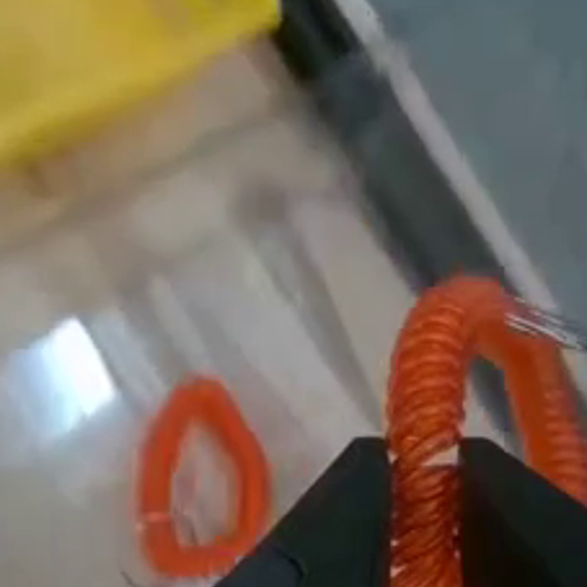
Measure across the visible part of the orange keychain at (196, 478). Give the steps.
Real size ≈ 3.8 cm
Opposite edges: (140, 478), (267, 478)
Size in pixels = 267 - 140 = 127 px
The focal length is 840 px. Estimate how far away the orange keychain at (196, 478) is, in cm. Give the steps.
Distance from the camera = focal length * real size / size in pixels = 840 * 3.8 / 127 = 25.1 cm
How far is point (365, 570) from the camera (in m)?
0.069
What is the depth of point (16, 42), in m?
0.264
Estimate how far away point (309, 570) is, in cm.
6.9
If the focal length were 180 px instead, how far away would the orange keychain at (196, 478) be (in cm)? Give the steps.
Distance from the camera = focal length * real size / size in pixels = 180 * 3.8 / 127 = 5.4 cm
